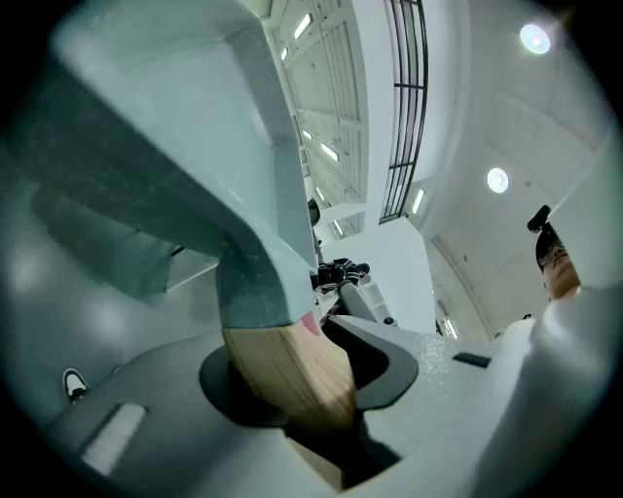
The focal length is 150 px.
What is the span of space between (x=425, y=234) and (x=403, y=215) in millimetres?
798

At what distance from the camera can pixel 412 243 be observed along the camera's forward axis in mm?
2836

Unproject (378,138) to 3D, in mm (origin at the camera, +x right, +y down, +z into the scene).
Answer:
(1012, -1654, 1811)

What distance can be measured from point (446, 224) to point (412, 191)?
4.376 ft

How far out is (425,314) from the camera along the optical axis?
2.093 metres

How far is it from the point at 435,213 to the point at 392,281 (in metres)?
2.119

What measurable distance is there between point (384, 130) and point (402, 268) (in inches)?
97.52

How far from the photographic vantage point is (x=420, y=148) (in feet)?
6.850

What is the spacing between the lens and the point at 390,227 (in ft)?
10.589

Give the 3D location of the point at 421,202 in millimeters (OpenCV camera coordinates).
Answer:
(2784, -1142, 3142)

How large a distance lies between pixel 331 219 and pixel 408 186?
1870 millimetres

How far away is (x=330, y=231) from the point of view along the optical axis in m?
4.048

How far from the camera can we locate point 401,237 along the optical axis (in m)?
2.996

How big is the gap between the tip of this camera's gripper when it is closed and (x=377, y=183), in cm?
290.4

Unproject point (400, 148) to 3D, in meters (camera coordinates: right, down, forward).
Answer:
(1.514, -1.689, 1.987)

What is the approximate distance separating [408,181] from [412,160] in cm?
45.5

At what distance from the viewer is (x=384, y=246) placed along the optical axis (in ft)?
9.907

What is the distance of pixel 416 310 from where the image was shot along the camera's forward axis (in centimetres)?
219.1

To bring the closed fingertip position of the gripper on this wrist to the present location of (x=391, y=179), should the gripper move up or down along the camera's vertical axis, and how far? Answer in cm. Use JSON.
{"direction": "up", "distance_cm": 135.2}

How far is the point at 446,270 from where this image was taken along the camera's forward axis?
2.295 m

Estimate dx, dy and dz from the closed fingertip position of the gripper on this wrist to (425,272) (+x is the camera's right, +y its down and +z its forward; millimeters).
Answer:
(2244, 443, 2334)
